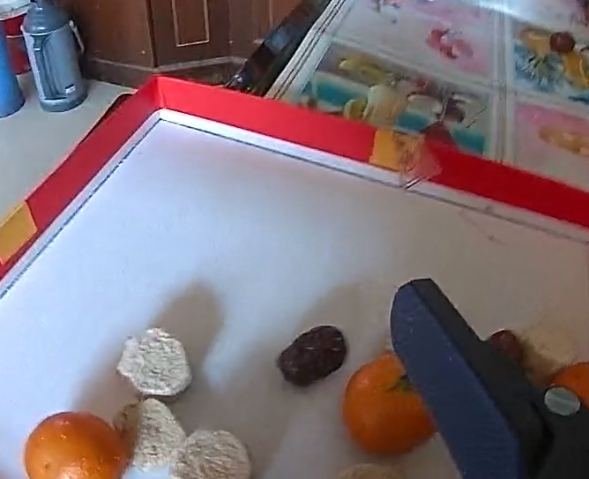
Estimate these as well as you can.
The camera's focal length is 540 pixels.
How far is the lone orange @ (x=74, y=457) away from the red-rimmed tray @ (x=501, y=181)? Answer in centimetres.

22.2 centimetres

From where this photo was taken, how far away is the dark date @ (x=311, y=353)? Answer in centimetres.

19.0 centimetres

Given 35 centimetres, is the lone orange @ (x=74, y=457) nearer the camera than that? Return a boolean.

true

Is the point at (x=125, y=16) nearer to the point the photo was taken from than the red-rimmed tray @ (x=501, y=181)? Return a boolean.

false

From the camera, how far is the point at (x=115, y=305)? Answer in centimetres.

21.3 centimetres

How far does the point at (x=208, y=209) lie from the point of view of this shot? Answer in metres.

0.254 metres

